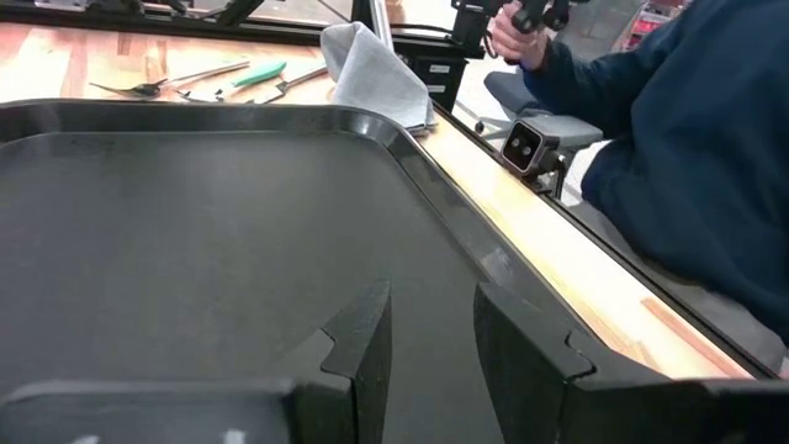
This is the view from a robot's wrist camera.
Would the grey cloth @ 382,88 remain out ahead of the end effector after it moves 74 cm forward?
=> No.
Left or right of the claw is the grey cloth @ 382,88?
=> Left.
